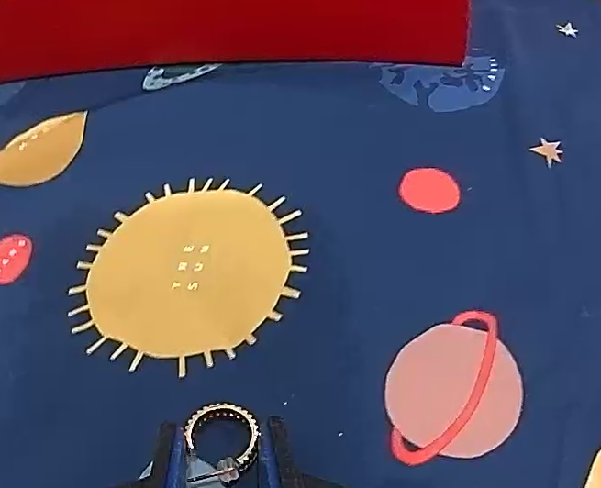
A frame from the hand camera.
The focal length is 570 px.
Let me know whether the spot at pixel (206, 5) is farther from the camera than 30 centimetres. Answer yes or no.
no
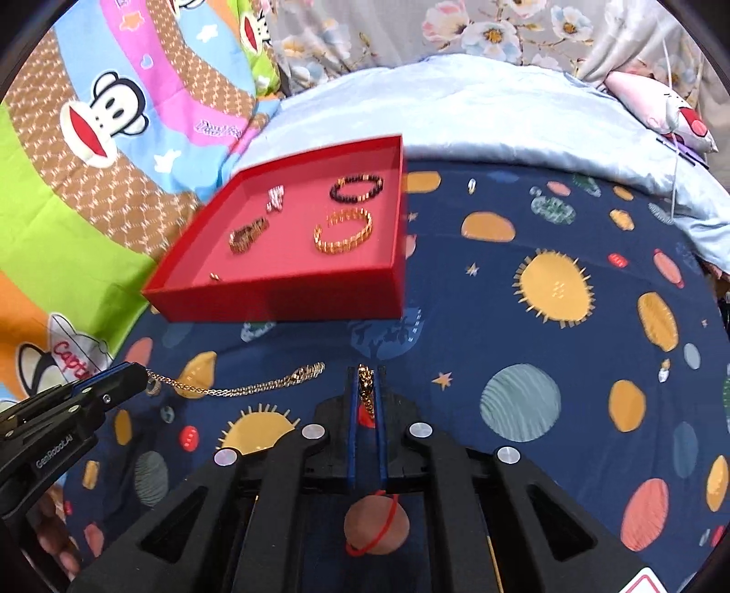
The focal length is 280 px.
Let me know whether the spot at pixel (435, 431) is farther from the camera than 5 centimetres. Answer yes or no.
yes
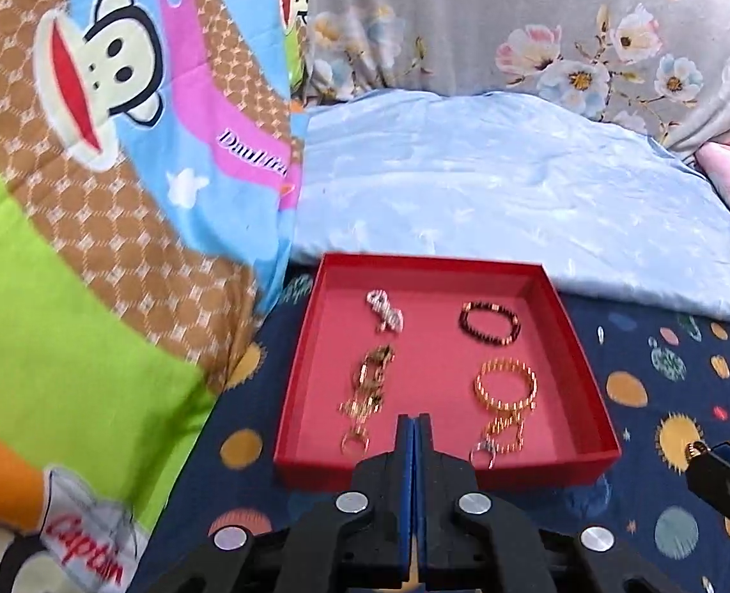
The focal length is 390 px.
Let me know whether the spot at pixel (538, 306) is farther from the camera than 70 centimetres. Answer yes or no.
no
